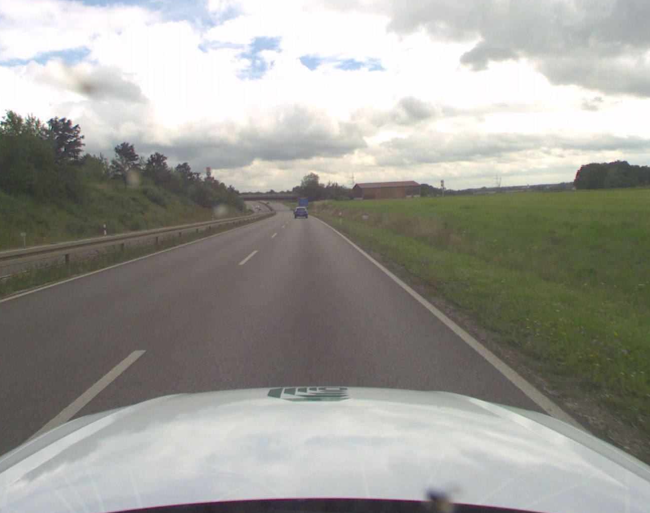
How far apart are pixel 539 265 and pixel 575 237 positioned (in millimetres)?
1984

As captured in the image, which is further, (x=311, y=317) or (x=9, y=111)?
(x=9, y=111)

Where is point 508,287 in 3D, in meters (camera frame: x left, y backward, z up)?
(-3.49, -9.68, -0.55)

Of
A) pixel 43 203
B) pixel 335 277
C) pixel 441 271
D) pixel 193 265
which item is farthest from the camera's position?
pixel 43 203

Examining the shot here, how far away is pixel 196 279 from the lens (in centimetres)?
1044

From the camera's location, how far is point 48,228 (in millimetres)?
37160

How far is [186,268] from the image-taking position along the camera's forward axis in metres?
12.4

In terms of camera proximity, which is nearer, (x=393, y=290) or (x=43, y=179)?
(x=393, y=290)

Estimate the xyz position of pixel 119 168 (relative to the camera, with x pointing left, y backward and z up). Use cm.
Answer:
(3152, -7180, 1324)

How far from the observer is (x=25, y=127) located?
130 feet

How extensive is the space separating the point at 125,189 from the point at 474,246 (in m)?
67.3

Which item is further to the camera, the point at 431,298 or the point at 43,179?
the point at 43,179

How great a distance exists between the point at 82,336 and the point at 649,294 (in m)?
8.87

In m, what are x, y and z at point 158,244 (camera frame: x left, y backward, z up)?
(7.04, -20.22, 0.51)

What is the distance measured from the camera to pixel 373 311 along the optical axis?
707 centimetres

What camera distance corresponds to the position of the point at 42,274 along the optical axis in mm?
11718

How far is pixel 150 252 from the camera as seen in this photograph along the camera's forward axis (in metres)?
18.3

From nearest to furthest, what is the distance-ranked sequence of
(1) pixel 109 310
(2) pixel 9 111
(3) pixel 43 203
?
1. (1) pixel 109 310
2. (2) pixel 9 111
3. (3) pixel 43 203

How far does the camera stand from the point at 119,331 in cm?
619

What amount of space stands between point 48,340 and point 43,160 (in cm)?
4653

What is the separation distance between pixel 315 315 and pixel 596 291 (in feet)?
19.3

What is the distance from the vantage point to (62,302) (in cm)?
809

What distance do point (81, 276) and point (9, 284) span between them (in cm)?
173
